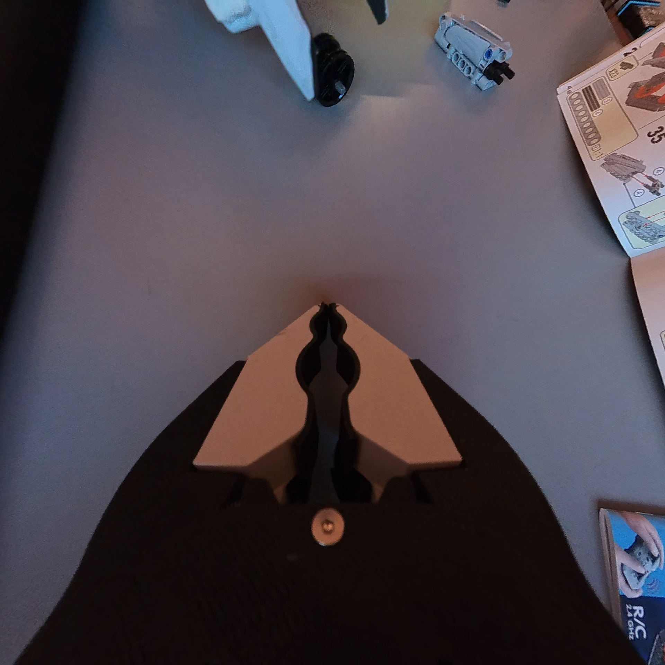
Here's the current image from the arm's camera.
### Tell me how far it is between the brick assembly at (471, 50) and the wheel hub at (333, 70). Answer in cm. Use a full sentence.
Between the brick assembly at (471, 50) and the wheel hub at (333, 70), the distance is 13.8 centimeters.

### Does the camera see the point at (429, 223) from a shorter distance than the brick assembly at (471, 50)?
yes

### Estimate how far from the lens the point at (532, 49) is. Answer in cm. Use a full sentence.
Looking through the camera, the point at (532, 49) is about 27.3 centimeters away.

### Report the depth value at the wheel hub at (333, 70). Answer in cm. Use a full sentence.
The wheel hub at (333, 70) is at a depth of 17.8 centimeters.

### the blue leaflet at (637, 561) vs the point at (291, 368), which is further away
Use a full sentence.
Checking the blue leaflet at (637, 561) against the point at (291, 368), the farther from the camera turns out to be the blue leaflet at (637, 561).

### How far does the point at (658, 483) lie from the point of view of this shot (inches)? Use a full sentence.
The distance between the lens and the point at (658, 483) is 6.5 inches.

